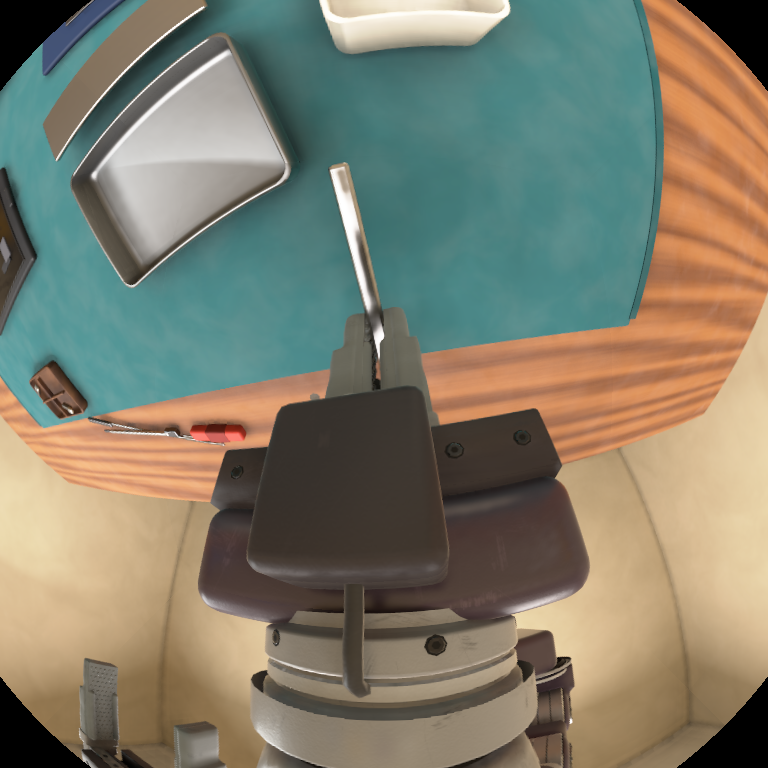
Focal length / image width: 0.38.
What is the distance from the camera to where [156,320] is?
0.636 feet

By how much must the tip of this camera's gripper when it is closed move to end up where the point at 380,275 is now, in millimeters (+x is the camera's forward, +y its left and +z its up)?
(30, 0, 45)

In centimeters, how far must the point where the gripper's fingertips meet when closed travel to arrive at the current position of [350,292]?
5.6

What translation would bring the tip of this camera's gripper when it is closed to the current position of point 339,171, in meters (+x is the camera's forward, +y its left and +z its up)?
(-0.062, 0.015, 0.057)

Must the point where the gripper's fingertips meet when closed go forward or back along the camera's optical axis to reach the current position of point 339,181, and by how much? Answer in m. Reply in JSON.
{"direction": "back", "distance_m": 0.059}

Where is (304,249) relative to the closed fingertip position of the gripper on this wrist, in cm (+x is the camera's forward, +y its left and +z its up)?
(1.4, 4.9, 5.9)

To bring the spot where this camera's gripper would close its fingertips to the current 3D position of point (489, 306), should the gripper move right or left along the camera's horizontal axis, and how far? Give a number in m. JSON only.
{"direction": "right", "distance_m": 0.082}

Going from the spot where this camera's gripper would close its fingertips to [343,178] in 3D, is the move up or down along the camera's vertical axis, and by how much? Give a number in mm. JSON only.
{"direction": "up", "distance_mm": 55}

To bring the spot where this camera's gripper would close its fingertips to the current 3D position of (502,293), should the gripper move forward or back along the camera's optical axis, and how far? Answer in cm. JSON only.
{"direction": "forward", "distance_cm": 3.9}

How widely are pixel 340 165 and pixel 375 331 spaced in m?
0.08

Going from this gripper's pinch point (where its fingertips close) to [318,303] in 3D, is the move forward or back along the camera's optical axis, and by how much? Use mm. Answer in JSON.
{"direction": "forward", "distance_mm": 42}

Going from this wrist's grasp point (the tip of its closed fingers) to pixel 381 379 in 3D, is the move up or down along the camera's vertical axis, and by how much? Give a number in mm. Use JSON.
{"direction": "down", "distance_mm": 26}

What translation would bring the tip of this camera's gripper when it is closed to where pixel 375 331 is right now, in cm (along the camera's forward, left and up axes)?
(-0.6, 0.2, -0.1)

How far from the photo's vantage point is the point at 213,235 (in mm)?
155

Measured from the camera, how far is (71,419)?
0.29 meters

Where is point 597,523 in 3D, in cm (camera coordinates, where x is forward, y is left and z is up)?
(150.2, -151.0, -98.7)

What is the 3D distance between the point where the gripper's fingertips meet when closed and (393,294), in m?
0.05

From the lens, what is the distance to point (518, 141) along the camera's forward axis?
0.12 meters
